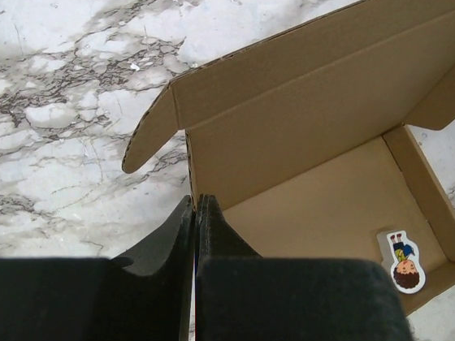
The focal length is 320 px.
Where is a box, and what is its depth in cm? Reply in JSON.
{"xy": [302, 145], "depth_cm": 22.9}
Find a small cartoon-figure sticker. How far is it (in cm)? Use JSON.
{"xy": [407, 272], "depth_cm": 26.1}
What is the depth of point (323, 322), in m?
0.030
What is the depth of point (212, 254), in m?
0.080
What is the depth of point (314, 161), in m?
0.278
